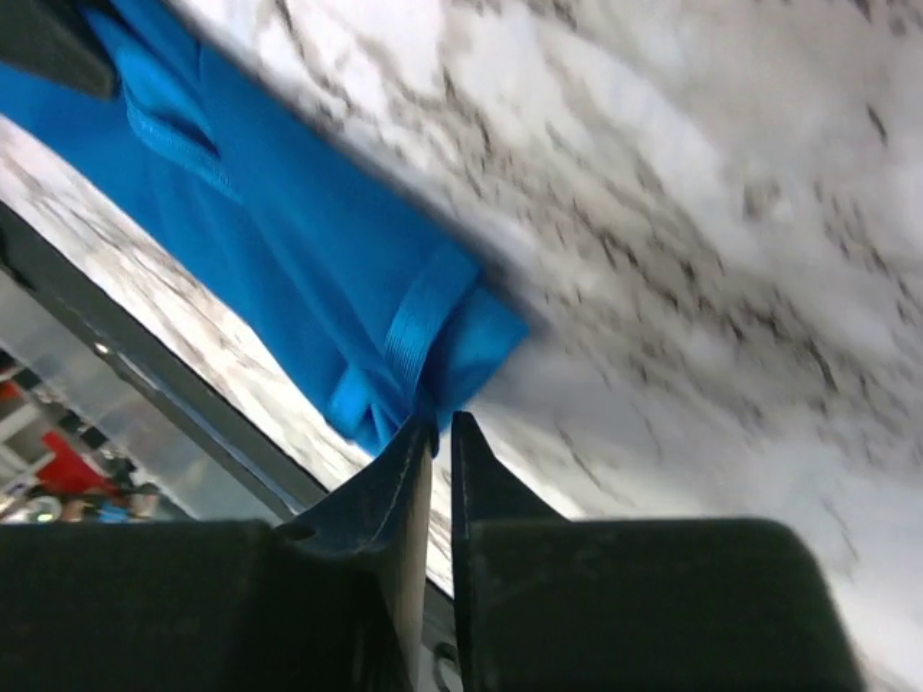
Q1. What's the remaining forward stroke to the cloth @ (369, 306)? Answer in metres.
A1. 0.005 m

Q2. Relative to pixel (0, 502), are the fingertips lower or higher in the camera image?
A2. Higher

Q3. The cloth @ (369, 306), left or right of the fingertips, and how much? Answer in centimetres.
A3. Left by 1.5 cm

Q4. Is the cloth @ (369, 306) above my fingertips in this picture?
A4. Yes

